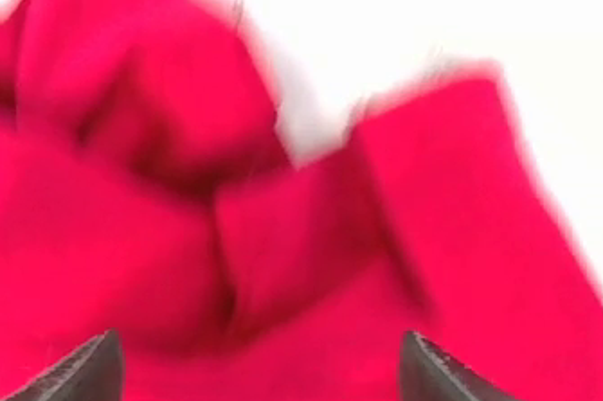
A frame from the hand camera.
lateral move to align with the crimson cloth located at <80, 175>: left 54 mm
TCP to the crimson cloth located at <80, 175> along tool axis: 76 mm
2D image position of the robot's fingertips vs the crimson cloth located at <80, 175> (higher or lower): lower
